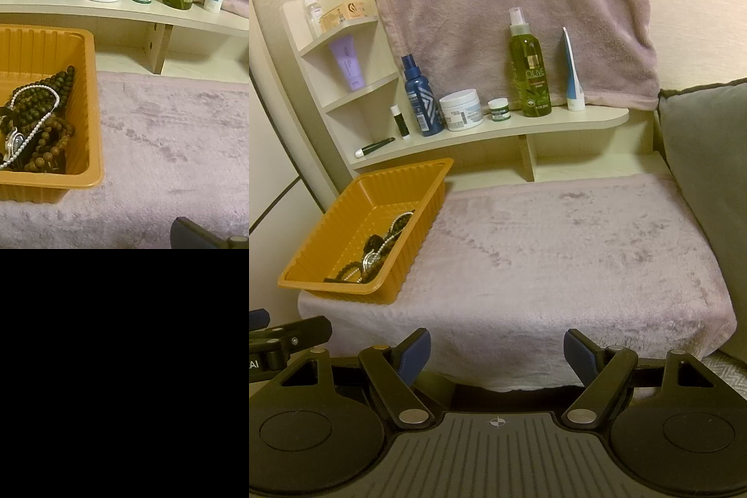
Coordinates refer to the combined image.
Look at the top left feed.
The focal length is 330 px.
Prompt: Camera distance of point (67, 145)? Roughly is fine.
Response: It's roughly 314 mm from the lens.

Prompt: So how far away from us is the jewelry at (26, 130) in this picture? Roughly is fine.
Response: Its depth is about 308 mm.

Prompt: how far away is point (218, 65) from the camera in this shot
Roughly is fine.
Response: About 576 mm.

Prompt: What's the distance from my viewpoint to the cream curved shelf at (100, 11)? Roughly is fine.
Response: Its depth is about 421 mm.

